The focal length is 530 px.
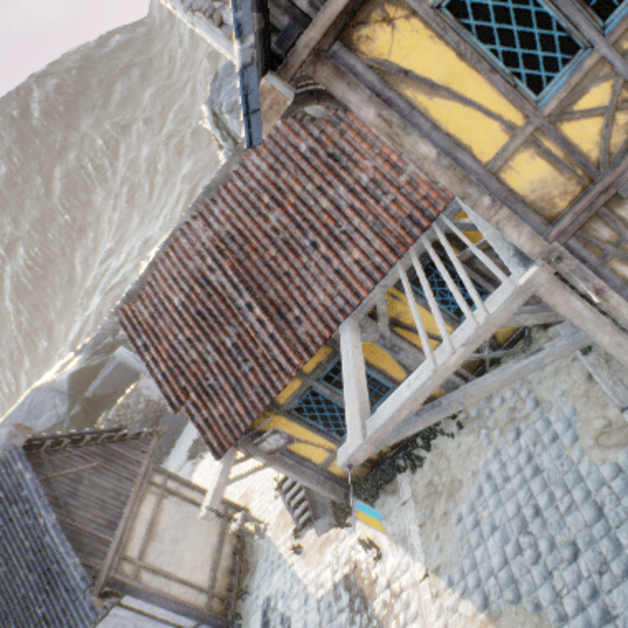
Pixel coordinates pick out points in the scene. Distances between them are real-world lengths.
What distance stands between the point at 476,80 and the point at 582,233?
1.91 m

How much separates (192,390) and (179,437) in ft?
55.5

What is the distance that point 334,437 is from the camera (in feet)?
34.3

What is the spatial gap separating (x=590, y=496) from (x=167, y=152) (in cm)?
7201

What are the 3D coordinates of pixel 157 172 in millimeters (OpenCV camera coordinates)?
(-20845, -19372, 71743)

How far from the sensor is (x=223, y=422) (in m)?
10.0

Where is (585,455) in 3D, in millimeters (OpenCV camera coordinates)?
(3652, 1862, 7038)

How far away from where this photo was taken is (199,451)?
72.3ft

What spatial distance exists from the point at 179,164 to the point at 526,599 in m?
67.9

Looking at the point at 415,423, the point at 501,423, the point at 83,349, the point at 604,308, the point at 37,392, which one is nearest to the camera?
the point at 604,308

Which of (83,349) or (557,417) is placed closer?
(557,417)

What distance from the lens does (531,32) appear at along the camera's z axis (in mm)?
4063

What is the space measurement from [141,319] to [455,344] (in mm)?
7285

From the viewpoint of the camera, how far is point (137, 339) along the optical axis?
36.2 feet

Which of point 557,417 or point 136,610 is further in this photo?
point 136,610

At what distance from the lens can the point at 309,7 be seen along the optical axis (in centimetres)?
380

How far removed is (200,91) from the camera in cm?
7341

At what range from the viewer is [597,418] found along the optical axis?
281 inches

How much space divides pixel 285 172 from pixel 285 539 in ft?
27.3

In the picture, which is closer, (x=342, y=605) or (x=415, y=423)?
(x=415, y=423)

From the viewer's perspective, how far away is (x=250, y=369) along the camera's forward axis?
32.0 feet

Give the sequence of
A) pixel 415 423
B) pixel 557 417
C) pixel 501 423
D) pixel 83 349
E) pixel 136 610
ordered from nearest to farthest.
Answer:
pixel 415 423
pixel 557 417
pixel 501 423
pixel 136 610
pixel 83 349

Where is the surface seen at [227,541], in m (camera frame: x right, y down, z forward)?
(-2.08, 5.54, 14.23)
